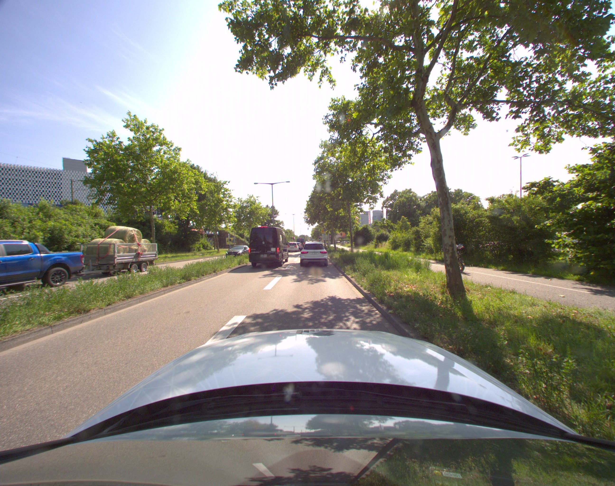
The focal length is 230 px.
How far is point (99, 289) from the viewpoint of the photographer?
17.5 ft

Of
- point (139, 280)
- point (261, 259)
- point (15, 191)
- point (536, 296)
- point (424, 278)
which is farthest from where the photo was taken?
point (15, 191)

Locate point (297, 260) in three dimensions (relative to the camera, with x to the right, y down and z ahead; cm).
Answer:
(-128, 164, 2016)

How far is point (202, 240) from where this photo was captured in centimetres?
5234

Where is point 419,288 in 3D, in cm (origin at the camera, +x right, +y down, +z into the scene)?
(289, 124, 618)

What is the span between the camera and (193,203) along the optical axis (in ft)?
71.1

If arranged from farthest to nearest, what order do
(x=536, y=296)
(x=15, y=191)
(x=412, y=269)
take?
1. (x=15, y=191)
2. (x=412, y=269)
3. (x=536, y=296)

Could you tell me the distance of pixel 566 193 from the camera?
27.2 ft

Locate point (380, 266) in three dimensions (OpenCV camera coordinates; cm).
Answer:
(351, 124, 1169)

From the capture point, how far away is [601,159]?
7483mm

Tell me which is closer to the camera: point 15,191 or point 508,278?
point 508,278

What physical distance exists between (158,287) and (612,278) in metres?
14.4

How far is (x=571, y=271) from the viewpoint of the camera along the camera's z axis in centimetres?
908

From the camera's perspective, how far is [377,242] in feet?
125

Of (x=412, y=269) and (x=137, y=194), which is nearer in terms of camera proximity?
(x=412, y=269)

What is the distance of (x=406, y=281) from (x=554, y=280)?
17.8 feet

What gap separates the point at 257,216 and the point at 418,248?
37293mm

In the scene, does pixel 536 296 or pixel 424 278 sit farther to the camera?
pixel 424 278

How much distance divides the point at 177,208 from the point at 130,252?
1263cm

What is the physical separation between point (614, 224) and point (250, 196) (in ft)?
173

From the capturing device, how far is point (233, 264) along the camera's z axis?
1421 centimetres

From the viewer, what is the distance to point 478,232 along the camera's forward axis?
1546 centimetres

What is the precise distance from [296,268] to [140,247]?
31.1 ft
